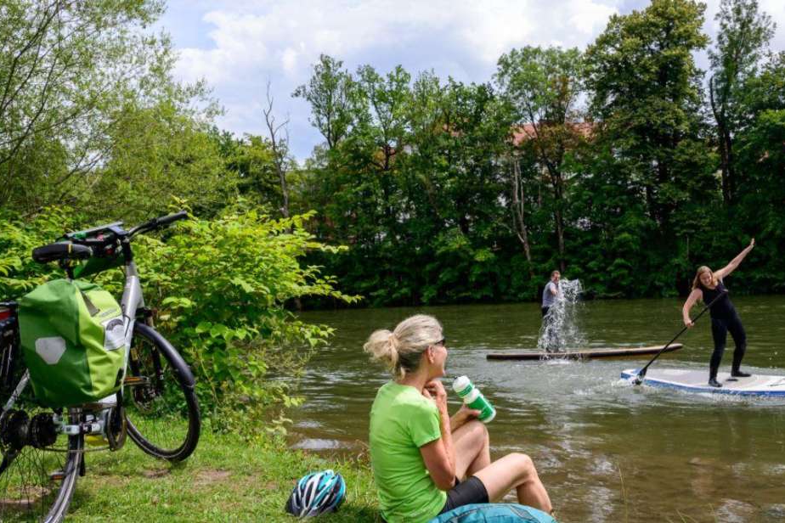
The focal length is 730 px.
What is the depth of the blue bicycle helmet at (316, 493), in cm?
408.2
